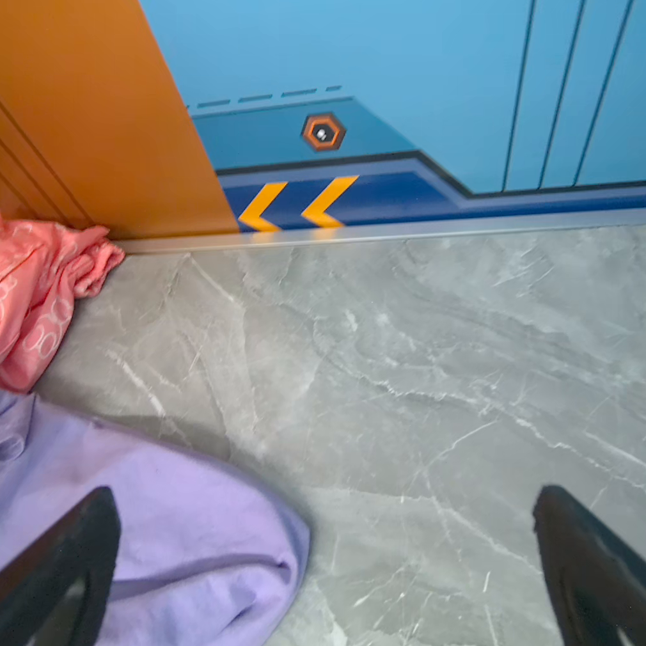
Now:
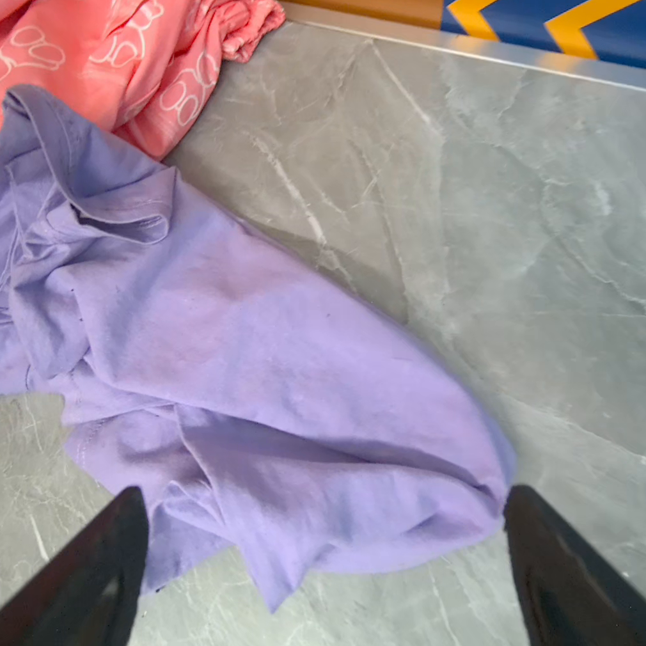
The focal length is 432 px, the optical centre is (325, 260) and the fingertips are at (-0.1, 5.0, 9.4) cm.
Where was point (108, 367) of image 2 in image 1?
out of view
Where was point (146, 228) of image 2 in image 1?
[7, 449]
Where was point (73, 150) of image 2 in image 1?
out of view
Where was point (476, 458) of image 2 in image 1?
[274, 543]
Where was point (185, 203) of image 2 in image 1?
[41, 419]
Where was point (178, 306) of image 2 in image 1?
[35, 505]
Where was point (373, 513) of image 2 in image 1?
[195, 617]
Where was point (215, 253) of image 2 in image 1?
[70, 451]
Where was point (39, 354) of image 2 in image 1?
out of view
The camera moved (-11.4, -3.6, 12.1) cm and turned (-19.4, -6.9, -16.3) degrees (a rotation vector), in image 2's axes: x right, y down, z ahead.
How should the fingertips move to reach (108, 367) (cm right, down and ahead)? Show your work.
Match in image 1: out of view, so can't triangulate
Depth by eye ≈ 25.5 cm
Right of the camera ≈ -12.8 cm
Down from the camera ≈ 5.9 cm
Offset = (right, down, depth) - fingertips = (-12.8, 5.9, 25.5) - (-0.1, 5.0, 9.4) = (-12.7, 0.9, 16.1) cm
Would the fingertips close on that exact spot? no
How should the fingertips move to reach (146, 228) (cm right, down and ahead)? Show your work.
Match in image 1: (7, 449)
Lens distortion: small
With the camera's turn undone = (7, 449) rotated by (19.4, 6.9, 16.3) degrees = (78, 210)
Disparity in x = 78 - 146 = -68 px
Pixels from centre = 78 - 325 = -247 px
Depth = (focal length × move right - pixels from centre × move ahead) / disparity = (432 × (-11.4) - (-247) × 12.1) / (-68) = (-4924.8 - (-2988.7)) / (-68) = -1936.1 / (-68) = 28.5 cm
Right of the camera = (x - centre x) × depth / focal length = (146 - 325) × 28.5 / 432 = -11.8 cm
Down from the camera = (y - centre y) × depth / focal length = (228 - 260) × 28.5 / 432 = -2.1 cm
Offset = (right, down, depth) - fingertips = (-11.8, -2.1, 28.5) - (-0.1, 5.0, 9.4) = (-11.7, -7.1, 19.1) cm
Would the fingertips close on that exact spot? no
